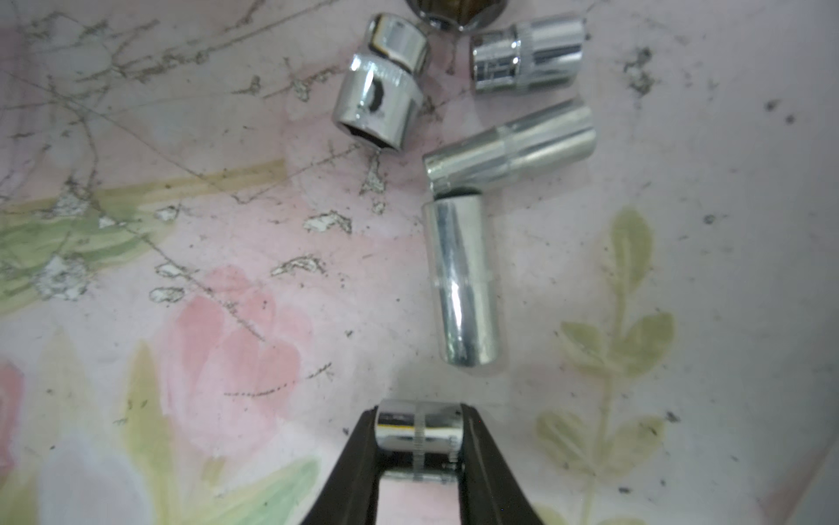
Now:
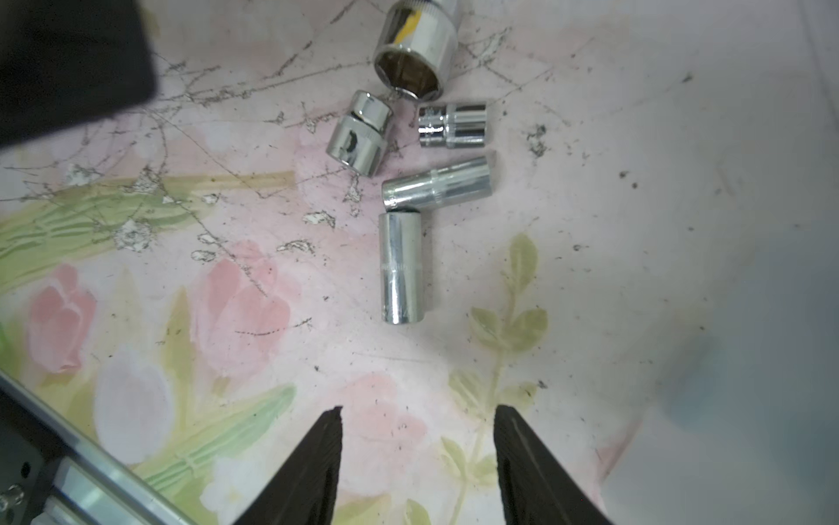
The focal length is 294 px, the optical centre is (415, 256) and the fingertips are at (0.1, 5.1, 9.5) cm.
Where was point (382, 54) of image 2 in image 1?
out of view
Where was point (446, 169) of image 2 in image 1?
[523, 124]
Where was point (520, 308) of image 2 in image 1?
[632, 314]
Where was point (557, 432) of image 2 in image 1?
[698, 479]
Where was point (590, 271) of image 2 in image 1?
[731, 250]
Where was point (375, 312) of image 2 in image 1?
[423, 345]
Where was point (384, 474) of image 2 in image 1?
out of view
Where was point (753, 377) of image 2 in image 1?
out of view
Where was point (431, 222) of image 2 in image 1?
[492, 207]
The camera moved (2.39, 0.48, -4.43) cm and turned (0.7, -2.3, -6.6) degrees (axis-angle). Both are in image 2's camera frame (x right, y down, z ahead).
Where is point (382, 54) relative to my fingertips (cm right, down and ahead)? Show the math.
Match in image 1: out of view, so can't triangulate
Depth by eye ≈ 11.6 cm
Right of the camera ≈ -1.3 cm
Down from the camera ≈ -7.4 cm
Offset = (right, down, depth) − fingertips = (-1.3, -7.4, 11.6) − (0.1, 5.1, 9.5) = (-1.4, -12.5, 2.1) cm
If I closed now, would that point be between the fingertips? no
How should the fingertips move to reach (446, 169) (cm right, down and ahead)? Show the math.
Match in image 1: (523, 124)
Lens distortion: small
Corrected for the turn = (523, 124) rotated by (-0.7, 2.3, 6.6) degrees = (551, 140)
Shift in x = 551 − 446 = 105 px
Pixels from centre = 551 − 415 = 136 px
Depth = (focal length × move right − pixels from centre × move ahead) ÷ shift = (294 × 2.39 − 136 × (-4.43)) ÷ 105 = (702.66 − (-602.48)) ÷ 105 = 1305.14 ÷ 105 = 12.4 cm
Right of the camera ≈ 1.3 cm
Down from the camera ≈ -3.4 cm
Offset = (right, down, depth) − fingertips = (1.3, -3.4, 12.4) − (0.1, 5.1, 9.5) = (1.2, -8.5, 2.9) cm
If I closed now, would that point be between the fingertips? no
